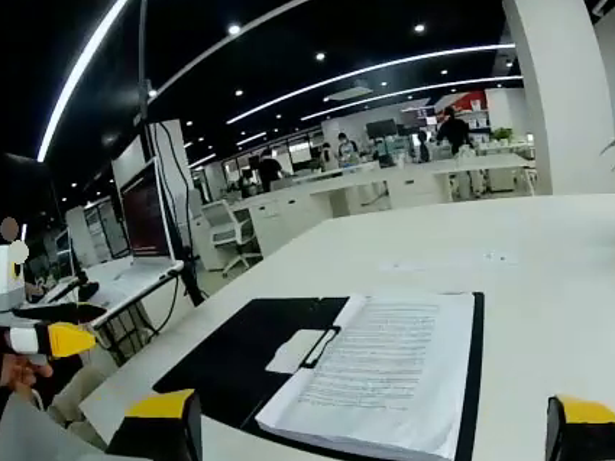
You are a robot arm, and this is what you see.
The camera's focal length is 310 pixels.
Measured from the camera, the spot at [562, 49] is 5.3 feet away.
Of the spot at [502, 35] and the spot at [413, 191], the one nearer the lens is the spot at [413, 191].
The spot at [196, 162] appears at a camera distance of 19.5 feet.
The spot at [243, 42] has a depth from the camera of 11.3 feet.
The spot at [310, 320] appears at a camera distance of 1.7 feet.
As the crow flies, the spot at [243, 42] to the spot at [196, 162] is 10.0 feet.
The camera's distance to the spot at [225, 249] comes out to 11.7 feet.
The straight-line distance between the spot at [502, 35] and the spot at [225, 249] is 18.1 feet.
